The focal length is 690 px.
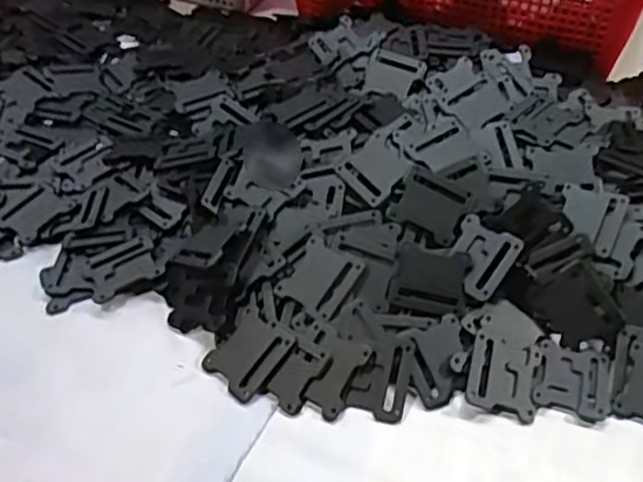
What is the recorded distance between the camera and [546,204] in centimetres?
47.2

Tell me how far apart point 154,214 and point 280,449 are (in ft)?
0.71

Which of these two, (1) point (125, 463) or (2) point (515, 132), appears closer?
(1) point (125, 463)

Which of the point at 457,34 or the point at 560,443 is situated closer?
the point at 560,443

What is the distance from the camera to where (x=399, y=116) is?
53.5 cm

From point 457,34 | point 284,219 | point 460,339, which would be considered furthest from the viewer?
point 457,34

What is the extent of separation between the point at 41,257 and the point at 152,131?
15.6 cm

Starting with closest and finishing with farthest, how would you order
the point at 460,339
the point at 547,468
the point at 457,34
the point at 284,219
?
1. the point at 547,468
2. the point at 460,339
3. the point at 284,219
4. the point at 457,34

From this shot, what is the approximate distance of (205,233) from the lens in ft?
1.62

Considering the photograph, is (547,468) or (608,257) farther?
(608,257)

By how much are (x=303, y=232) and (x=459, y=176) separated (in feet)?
0.38

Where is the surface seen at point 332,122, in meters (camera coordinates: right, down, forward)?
(0.008, -0.094, 0.546)

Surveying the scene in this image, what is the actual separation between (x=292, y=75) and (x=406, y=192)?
7.38 inches

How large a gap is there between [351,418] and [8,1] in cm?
65.7

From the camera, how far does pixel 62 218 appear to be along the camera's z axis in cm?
53.0

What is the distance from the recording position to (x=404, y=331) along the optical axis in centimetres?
43.5

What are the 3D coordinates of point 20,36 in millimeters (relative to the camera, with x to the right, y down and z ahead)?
(-309, -210, 727)

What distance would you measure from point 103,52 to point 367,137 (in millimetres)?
353

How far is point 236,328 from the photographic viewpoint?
44.9 cm

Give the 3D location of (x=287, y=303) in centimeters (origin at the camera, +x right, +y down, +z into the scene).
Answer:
(-2.2, 4.1, 45.4)

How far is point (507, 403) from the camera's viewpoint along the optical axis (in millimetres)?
412

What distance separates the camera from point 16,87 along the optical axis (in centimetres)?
65.5

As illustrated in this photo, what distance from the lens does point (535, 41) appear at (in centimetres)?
63.7
